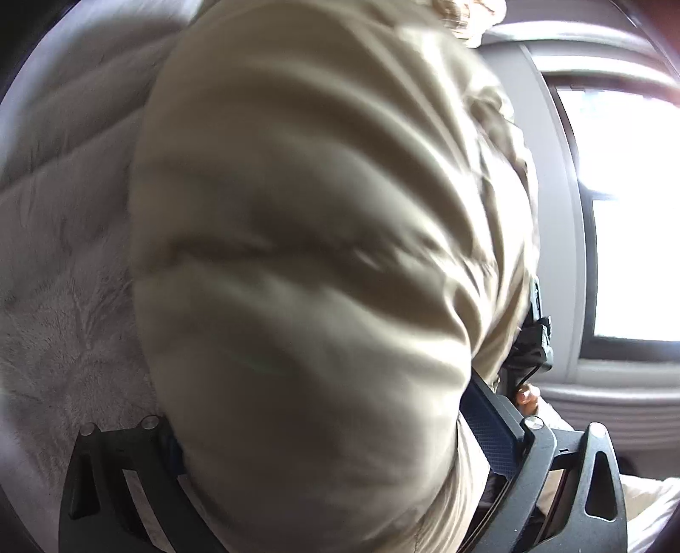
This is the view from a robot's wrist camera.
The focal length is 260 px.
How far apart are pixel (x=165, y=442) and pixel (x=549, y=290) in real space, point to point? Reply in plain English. A string stretched from pixel (x=165, y=442) to pixel (x=549, y=290) would measure 100.4 centimeters.
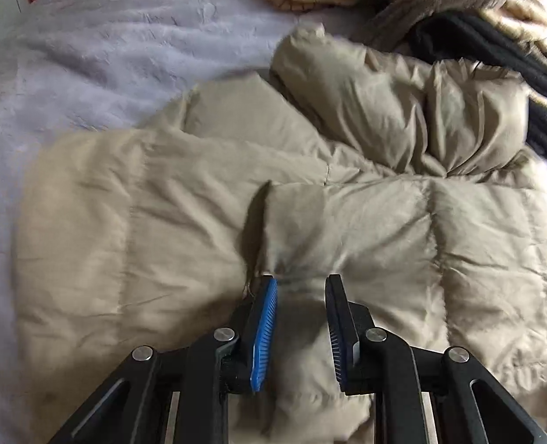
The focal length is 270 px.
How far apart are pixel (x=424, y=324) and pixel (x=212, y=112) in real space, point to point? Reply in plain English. A string stretched from pixel (x=424, y=324) to pixel (x=212, y=112) would measure 16.9 centimeters.
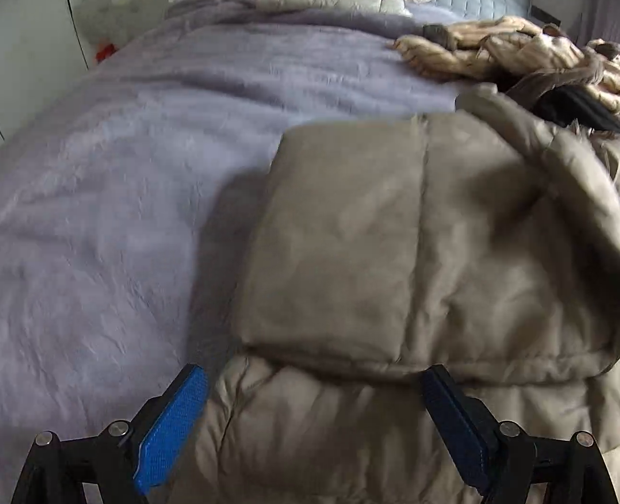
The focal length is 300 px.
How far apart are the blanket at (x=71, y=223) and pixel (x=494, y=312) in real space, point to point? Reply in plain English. A string stretched from the blanket at (x=71, y=223) to pixel (x=494, y=312) would measure 32.8 centimeters.
